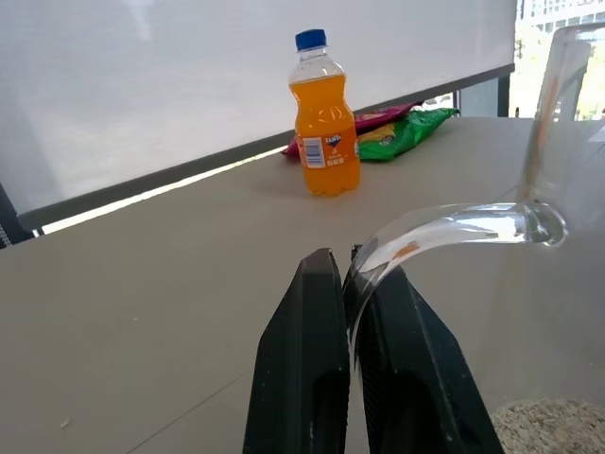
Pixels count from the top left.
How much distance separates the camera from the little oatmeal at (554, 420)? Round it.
~12 cm

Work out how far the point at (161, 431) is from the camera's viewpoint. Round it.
~17 cm

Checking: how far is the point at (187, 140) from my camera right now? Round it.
~71 cm

